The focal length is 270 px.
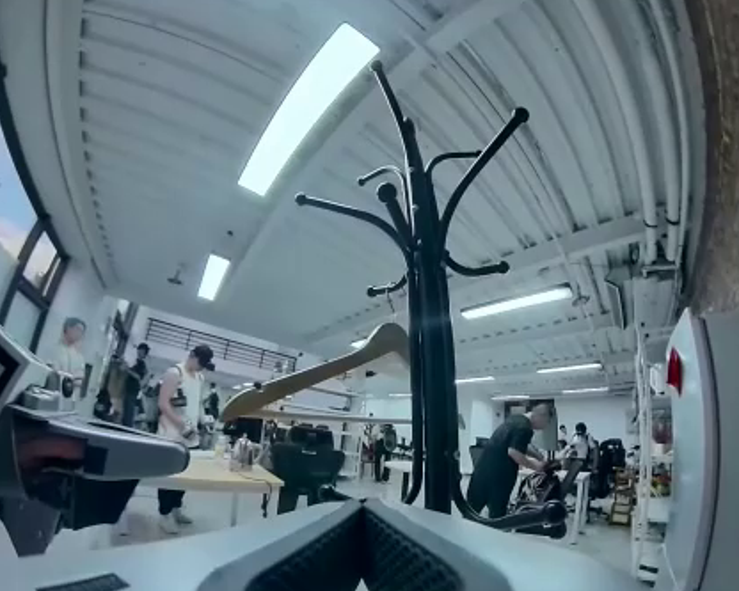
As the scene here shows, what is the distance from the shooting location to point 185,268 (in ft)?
10.704

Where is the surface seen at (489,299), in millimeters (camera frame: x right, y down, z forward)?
(1468, 6, 3176)

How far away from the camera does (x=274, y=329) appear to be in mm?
4106

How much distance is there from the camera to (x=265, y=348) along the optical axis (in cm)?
415.3

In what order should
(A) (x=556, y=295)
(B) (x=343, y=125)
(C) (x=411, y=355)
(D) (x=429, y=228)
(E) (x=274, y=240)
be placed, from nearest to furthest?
1. (C) (x=411, y=355)
2. (D) (x=429, y=228)
3. (B) (x=343, y=125)
4. (A) (x=556, y=295)
5. (E) (x=274, y=240)

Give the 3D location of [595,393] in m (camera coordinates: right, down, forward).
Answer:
(3.907, 1.462, 3.576)

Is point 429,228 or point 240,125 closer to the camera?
point 429,228

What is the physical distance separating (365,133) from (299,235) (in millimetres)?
1246

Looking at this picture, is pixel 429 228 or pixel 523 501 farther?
pixel 523 501

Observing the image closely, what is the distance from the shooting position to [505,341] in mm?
3808

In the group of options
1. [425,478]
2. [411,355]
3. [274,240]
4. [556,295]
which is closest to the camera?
[425,478]

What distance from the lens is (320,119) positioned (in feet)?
4.358

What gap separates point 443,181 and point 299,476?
2.392 m

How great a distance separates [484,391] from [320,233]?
11.824ft

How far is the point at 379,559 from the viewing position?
71 mm

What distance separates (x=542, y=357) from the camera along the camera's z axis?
12.813 ft

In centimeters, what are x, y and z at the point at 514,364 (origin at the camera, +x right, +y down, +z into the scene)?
(239.5, 105.6, 399.7)

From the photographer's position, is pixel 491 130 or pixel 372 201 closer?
pixel 491 130

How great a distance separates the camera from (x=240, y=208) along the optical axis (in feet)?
7.788

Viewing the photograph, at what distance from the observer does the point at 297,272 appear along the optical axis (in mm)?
3277

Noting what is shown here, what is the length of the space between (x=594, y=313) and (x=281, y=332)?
477.4 centimetres

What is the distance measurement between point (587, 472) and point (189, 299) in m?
5.971

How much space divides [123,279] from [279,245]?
3.022 m
